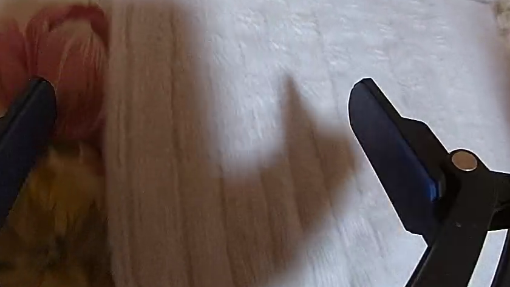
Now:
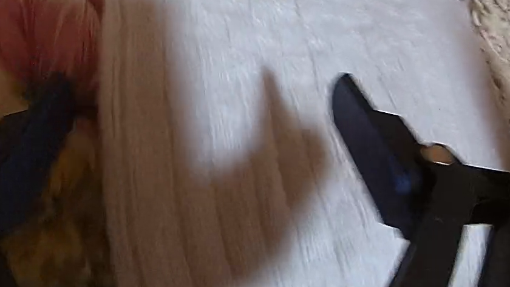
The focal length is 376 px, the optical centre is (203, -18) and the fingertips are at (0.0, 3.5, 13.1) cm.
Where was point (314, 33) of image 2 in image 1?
[335, 53]
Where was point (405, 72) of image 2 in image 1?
[430, 88]
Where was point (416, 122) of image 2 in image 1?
[441, 140]
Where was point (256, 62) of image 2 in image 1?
[273, 89]
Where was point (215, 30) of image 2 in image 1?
[229, 57]
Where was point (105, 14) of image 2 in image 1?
[112, 39]
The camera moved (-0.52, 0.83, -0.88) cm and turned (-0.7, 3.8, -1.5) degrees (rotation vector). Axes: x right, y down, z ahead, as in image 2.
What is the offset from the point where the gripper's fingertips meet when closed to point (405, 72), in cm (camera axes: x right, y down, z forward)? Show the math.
Match in image 1: (430, 88)
Lens distortion: too large to triangulate
Estimated depth ≈ 21.8 cm
Right of the camera ≈ 13.4 cm
Down from the camera ≈ 6.0 cm
Offset = (right, down, depth) - fingertips = (13.4, 6.0, 21.8) - (0.0, 3.5, 13.1) = (13.4, 2.5, 8.7) cm
Between the fingers? no
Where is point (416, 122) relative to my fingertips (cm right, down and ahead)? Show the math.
Match in image 1: (441, 140)
Lens distortion: too large to triangulate
Estimated depth ≈ 19.3 cm
Right of the camera ≈ 13.1 cm
Down from the camera ≈ 8.7 cm
Offset = (right, down, depth) - fingertips = (13.1, 8.7, 19.3) - (0.0, 3.5, 13.1) = (13.1, 5.2, 6.2) cm
Between the fingers? no
